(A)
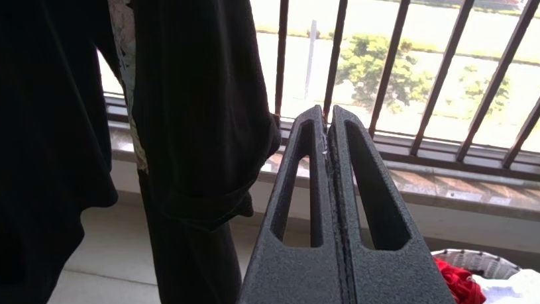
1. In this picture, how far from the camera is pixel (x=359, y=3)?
0.926 metres
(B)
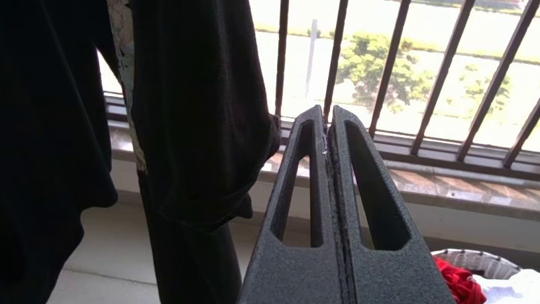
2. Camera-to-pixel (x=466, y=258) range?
0.964 metres
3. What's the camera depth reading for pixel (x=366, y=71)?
1.056 metres
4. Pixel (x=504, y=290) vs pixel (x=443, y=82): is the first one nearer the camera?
Yes
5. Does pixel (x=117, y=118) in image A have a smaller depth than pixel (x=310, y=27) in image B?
No
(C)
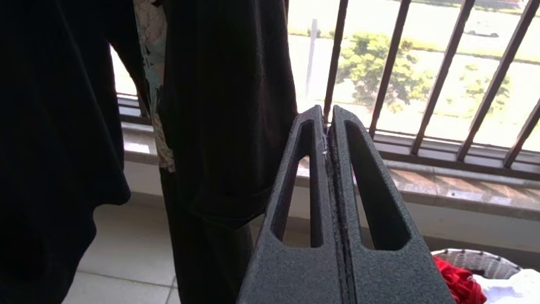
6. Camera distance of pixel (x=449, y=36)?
0.948 metres
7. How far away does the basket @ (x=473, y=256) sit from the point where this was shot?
0.959 metres
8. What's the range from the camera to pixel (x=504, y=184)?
1.158 metres
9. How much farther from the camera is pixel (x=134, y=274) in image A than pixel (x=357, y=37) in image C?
0.279 metres
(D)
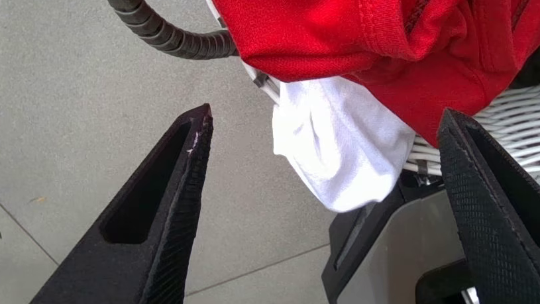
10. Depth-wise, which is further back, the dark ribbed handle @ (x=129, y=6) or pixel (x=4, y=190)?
Pixel (x=4, y=190)
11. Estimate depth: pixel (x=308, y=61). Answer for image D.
0.168 metres
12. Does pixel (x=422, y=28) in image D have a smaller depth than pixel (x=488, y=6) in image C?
Yes
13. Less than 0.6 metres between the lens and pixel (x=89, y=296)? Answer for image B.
No
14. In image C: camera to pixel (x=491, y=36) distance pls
0.931 metres
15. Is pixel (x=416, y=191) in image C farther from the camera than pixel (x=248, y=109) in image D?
Yes
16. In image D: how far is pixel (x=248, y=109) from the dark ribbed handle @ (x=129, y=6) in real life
0.451 metres
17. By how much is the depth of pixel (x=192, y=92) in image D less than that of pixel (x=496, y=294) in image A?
0.273 metres
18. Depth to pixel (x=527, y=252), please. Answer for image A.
1.254 metres
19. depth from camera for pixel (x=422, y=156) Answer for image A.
1.159 metres
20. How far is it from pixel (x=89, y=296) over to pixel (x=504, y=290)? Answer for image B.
1.052 metres
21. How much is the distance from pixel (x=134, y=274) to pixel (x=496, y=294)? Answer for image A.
0.946 metres
